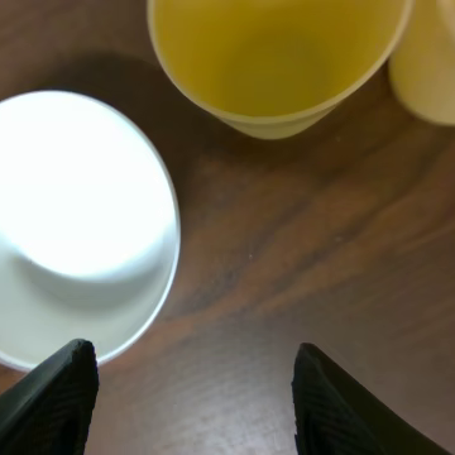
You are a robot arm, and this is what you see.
To aim the arm at the yellow cup located at 267,58, jog it 3.7 centimeters to the right and 6.2 centimeters up.
Judging by eye, the yellow cup located at 267,58 is 20.0 centimeters from the camera.
